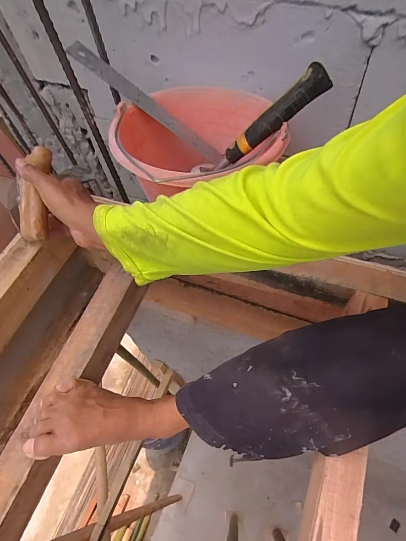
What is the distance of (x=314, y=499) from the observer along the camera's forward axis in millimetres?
318

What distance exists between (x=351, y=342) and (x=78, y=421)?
336 mm

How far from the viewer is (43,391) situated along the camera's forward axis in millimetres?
423

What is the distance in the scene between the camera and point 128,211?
14.54 inches

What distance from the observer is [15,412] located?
2.006 feet

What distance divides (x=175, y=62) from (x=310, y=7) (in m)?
0.212

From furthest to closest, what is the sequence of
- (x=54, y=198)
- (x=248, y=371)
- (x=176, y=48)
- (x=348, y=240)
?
(x=176, y=48)
(x=54, y=198)
(x=248, y=371)
(x=348, y=240)

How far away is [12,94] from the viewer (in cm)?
75.8

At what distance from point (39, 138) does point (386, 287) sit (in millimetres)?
838

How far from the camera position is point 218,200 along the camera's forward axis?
29.7 cm

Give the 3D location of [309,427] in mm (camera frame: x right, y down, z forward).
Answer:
(121, 179, 317)

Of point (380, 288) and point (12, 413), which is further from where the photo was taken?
point (12, 413)

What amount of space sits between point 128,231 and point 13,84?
0.567 m

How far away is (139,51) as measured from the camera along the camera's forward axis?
560mm

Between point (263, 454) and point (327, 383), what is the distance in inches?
7.57

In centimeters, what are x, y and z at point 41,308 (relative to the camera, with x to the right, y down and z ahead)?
(-35.1, 9.9, 71.7)

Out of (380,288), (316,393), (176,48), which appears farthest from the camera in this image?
(176,48)

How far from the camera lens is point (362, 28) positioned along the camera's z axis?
16.68 inches

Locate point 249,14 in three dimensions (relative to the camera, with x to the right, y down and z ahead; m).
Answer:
(0.066, -0.321, 0.464)

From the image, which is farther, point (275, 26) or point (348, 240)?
point (275, 26)

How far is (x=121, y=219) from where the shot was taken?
1.220 ft

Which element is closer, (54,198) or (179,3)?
(54,198)

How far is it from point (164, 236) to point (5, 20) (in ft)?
1.814
